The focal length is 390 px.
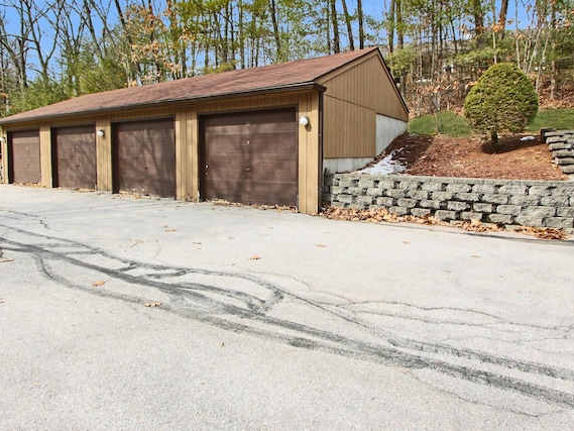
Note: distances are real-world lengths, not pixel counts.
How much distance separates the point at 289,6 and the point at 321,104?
17.2 meters

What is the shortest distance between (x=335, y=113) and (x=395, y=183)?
7.72ft

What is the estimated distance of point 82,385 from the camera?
6.80 feet

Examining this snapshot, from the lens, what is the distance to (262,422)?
177 cm

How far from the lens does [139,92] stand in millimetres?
14253

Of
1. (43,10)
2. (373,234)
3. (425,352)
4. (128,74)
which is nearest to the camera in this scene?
(425,352)

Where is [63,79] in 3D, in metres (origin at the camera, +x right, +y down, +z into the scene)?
(-13.48, -8.21, 24.01)

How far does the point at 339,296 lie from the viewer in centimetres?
340

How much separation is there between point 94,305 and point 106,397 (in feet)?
4.58

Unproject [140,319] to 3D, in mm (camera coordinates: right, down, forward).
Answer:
(-1075, 765, 2918)

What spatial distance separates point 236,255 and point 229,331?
2.09 meters

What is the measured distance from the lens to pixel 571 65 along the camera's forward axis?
14582 millimetres

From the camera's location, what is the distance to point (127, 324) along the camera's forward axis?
2.83 m

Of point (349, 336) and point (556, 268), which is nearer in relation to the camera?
point (349, 336)

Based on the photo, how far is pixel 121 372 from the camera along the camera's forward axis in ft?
7.20

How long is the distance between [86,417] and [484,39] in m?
19.0

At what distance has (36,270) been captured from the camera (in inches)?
165

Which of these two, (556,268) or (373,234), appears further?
(373,234)

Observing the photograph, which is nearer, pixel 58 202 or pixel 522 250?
pixel 522 250

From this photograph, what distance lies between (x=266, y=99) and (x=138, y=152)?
503 centimetres

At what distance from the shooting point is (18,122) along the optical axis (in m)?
15.5

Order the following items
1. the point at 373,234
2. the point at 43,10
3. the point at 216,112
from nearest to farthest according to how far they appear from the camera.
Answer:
the point at 373,234 → the point at 216,112 → the point at 43,10

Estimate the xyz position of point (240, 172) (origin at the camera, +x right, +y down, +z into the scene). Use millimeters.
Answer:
(-1125, -1058, 9589)
